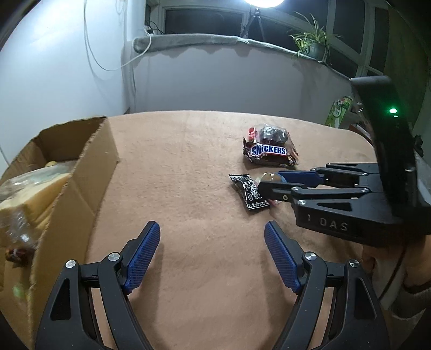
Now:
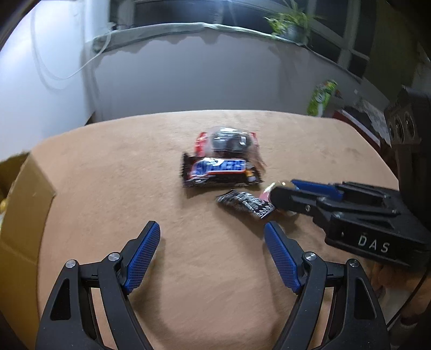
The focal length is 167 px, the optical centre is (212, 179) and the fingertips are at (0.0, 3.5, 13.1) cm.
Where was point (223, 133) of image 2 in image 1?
[269, 129]
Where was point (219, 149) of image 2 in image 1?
[267, 139]
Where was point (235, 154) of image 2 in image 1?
[278, 144]
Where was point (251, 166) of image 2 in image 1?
[289, 154]
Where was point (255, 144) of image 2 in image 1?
[290, 139]
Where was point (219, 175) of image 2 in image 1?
[269, 155]
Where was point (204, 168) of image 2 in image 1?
[258, 150]
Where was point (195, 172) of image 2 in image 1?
[252, 152]
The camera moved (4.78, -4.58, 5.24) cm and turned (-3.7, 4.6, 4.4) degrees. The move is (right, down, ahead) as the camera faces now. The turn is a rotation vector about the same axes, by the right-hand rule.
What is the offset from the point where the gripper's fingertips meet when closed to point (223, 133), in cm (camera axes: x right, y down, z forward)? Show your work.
Same point in image 1: (269, 129)
Lens distortion: too large to triangulate
Estimated depth ≈ 17.9 cm
Right of the camera ≈ 1.2 cm
Down from the camera ≈ -5.1 cm
Offset = (right, down, depth) - fingertips = (1.2, -5.1, 17.9) - (0.0, 3.5, 13.1) = (1.2, -8.6, 4.8) cm
Between the fingers? no
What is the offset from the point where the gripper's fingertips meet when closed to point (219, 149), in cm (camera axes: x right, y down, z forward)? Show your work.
Same point in image 1: (267, 139)
Lens distortion: too large to triangulate
Estimated depth ≈ 17.1 cm
Right of the camera = (x - centre x) · depth / focal length = (219 - 212) · 17.1 / 167 = 0.7 cm
Down from the camera = (y - centre y) · depth / focal length = (149 - 179) · 17.1 / 167 = -3.1 cm
Offset = (right, down, depth) - fingertips = (0.7, -3.1, 17.1) - (0.0, 3.5, 13.1) = (0.7, -6.6, 4.0) cm
Between the fingers? no
